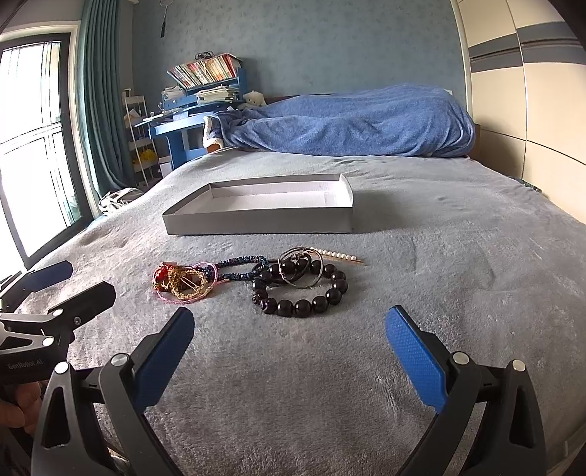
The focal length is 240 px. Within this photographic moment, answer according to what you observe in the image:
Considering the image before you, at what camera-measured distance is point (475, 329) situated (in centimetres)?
14.3

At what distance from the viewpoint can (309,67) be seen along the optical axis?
1.552 metres

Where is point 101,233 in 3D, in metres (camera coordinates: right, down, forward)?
(-0.403, -0.013, 0.385)

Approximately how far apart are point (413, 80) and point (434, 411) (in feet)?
7.014

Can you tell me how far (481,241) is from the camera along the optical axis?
264mm

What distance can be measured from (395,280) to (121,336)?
0.880ft

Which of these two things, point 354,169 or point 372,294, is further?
point 354,169

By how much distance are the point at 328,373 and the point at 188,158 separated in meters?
2.244

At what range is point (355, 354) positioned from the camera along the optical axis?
14.9cm

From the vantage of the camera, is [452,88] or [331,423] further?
[452,88]

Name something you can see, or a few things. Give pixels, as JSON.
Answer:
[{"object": "dark blue braided cord", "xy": [240, 261]}]

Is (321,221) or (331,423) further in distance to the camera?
(321,221)

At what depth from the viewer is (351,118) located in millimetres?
1047

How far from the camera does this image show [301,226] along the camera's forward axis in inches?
12.57

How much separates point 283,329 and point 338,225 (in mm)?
176

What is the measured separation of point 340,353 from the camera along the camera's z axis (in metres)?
0.151

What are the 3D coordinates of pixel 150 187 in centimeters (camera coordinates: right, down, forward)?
(-135.8, -49.3, 195.4)

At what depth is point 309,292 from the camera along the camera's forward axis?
219 mm
